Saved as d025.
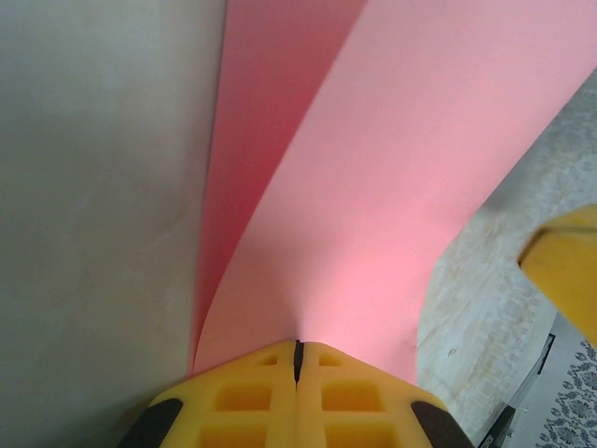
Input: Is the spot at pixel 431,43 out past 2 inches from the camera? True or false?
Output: True
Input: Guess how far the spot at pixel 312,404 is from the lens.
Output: 2.5 inches
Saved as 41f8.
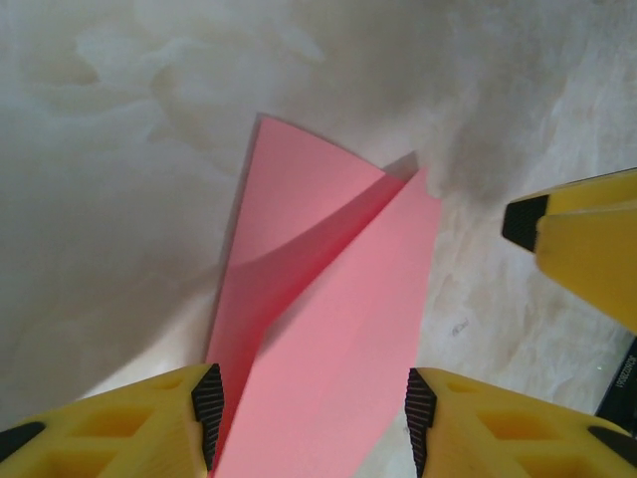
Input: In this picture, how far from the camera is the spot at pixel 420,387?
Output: 3.3 inches
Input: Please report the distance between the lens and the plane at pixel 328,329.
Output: 5.7 inches
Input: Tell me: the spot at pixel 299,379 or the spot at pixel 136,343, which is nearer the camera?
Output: The spot at pixel 136,343
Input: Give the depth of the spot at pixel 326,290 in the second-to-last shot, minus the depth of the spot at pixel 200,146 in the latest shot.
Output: -1.0 inches
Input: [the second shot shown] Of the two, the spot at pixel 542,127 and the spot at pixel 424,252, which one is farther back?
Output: The spot at pixel 542,127
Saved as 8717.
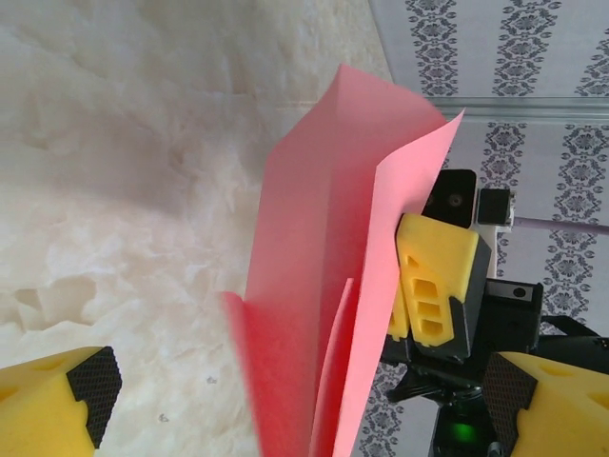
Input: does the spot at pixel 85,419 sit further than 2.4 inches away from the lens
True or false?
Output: True
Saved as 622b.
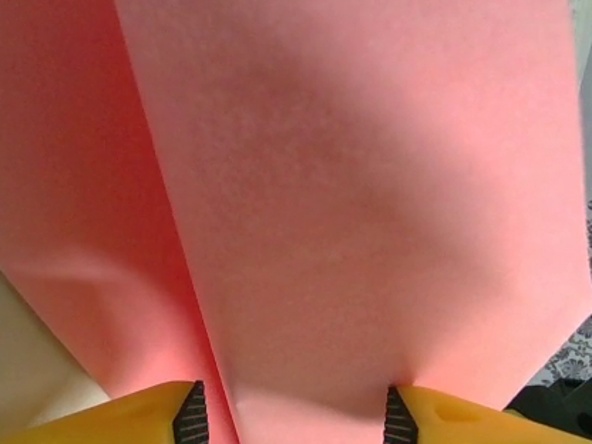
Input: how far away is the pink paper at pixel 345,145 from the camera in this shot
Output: 2.7 inches
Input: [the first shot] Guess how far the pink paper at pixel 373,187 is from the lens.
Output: 3.1 inches
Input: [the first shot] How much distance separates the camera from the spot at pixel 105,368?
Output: 2.2 inches
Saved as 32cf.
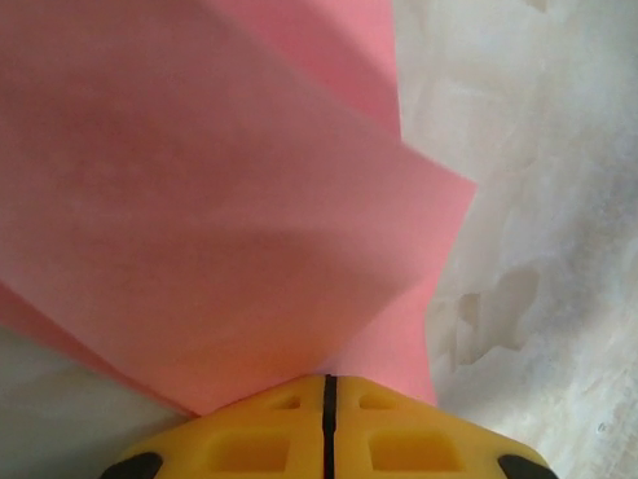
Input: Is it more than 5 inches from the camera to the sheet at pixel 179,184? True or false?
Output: False
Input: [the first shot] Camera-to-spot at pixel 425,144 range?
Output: 3.6 inches
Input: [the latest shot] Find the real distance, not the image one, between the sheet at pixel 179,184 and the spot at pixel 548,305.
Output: 5.1 inches
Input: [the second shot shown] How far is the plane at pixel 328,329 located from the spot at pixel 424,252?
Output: 2.3 inches
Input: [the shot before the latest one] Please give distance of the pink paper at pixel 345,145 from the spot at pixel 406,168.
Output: 0.4 inches
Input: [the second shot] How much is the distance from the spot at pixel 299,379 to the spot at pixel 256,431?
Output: 0.9 inches
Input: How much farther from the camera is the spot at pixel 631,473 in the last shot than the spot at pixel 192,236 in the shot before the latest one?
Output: 10.2 inches
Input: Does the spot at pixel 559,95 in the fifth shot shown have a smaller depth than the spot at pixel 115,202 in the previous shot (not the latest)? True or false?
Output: False
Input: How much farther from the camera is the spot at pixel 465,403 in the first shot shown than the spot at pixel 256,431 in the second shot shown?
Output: 4.8 inches
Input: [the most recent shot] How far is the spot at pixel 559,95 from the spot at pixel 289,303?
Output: 3.3 inches
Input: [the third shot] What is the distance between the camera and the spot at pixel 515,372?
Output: 3.2 inches
